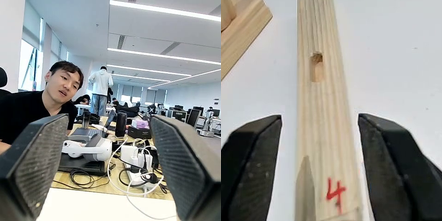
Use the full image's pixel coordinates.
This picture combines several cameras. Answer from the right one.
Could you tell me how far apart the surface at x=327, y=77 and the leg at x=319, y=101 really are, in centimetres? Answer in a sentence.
From the surface at x=327, y=77 to the leg at x=319, y=101 it is 2.2 centimetres.

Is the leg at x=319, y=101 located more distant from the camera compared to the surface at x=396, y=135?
Yes

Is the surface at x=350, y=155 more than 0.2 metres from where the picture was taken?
No

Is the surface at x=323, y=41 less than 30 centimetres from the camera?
Yes

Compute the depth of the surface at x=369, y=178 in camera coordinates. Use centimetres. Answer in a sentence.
The camera sees the surface at x=369, y=178 at a depth of 8.7 centimetres.

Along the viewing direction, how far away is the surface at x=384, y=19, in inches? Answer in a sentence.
Relative to the camera, the surface at x=384, y=19 sits at a depth of 8.0 inches.

